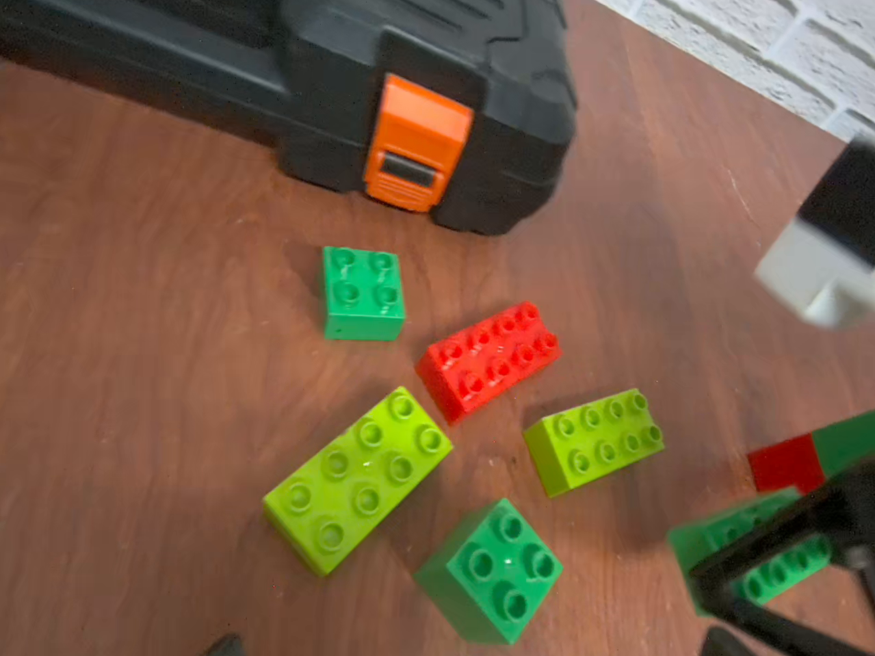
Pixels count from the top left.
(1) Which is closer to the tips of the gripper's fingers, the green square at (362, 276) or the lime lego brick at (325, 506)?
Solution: The lime lego brick
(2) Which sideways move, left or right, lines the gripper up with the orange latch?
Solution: Left
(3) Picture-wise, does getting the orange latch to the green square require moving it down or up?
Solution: Down
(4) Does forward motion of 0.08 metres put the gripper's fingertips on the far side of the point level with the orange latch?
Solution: No
